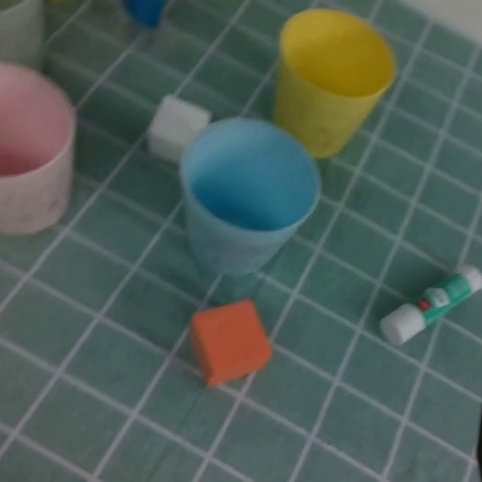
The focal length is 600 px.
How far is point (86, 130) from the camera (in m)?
0.45
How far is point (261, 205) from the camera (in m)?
0.42
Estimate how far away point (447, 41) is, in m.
0.59
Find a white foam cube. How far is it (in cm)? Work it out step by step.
Position in the image: (180, 119)
Endpoints: (164, 158), (189, 103)
Size in pixels = sqrt((189 - 164)^2 + (158 - 103)^2) = 60 px
Actual size: about 4.3 cm
Depth = focal length * actual size / size in pixels = 600 * 4.3 / 60 = 43.0 cm
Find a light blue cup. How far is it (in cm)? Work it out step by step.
Position in the image: (251, 183)
Endpoints: (190, 241), (293, 137)
Size in pixels = sqrt((293 - 190)^2 + (241 - 137)^2) = 146 px
Actual size: about 9.6 cm
Depth = focal length * actual size / size in pixels = 600 * 9.6 / 146 = 39.5 cm
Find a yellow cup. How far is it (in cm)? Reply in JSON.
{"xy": [338, 67], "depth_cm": 45.9}
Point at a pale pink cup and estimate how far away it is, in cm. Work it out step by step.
Position in the image: (21, 117)
Endpoints: (21, 66), (21, 233)
Size in pixels = 233 - 66 = 167 px
Actual size: about 10.3 cm
Depth = focal length * actual size / size in pixels = 600 * 10.3 / 167 = 37.0 cm
